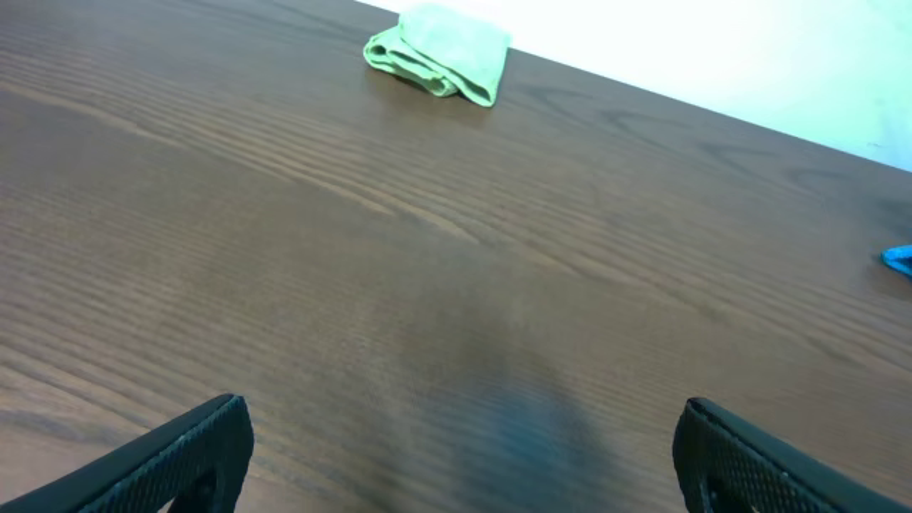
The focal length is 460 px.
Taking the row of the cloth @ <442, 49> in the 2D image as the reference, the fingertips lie below it.
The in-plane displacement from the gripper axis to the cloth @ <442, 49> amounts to 0.02m to the left and 0.06m up.
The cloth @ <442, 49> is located 0.41m from the end effector's fingertips.
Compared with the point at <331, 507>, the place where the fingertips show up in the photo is higher.
